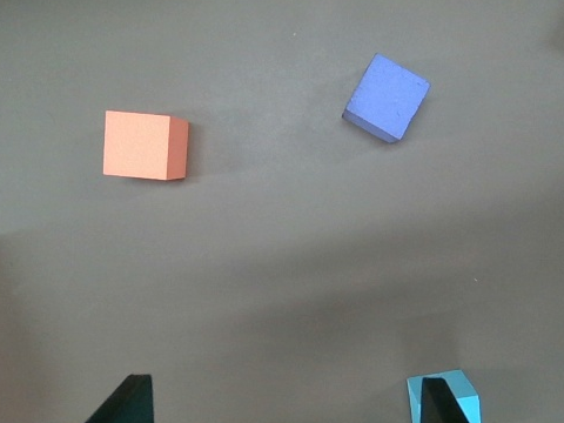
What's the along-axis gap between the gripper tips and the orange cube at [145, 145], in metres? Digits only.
0.26

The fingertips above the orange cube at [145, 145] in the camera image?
no

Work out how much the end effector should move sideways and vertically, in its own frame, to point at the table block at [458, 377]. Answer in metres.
right by 0.16, down by 0.14

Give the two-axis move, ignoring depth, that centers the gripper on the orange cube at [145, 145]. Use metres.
left by 0.15, up by 0.10

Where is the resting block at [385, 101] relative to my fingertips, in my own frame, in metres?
right by 0.07, up by 0.14, forward by 0.27

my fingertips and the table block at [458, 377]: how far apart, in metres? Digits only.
0.38

